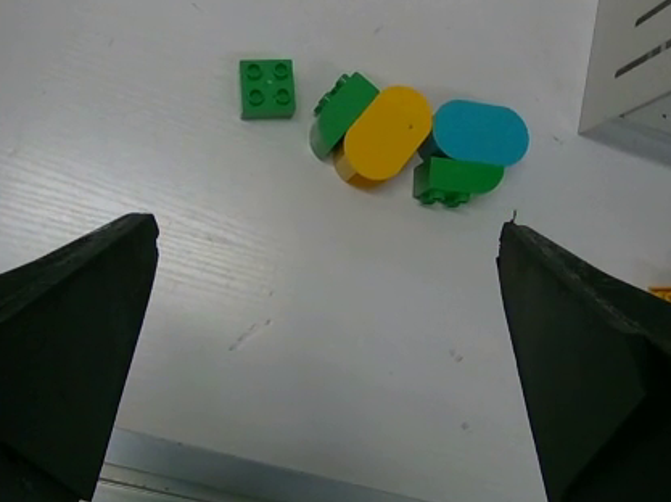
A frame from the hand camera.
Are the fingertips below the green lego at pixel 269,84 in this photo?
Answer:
Yes.
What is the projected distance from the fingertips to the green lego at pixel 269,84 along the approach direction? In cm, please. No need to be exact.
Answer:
Around 19 cm.
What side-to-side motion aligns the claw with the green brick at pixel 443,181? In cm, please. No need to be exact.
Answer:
6 cm to the right.
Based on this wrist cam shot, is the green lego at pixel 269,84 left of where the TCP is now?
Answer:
Yes.
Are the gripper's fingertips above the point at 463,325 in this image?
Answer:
Yes.
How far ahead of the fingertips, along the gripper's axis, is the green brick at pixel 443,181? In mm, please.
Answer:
Around 148 mm.
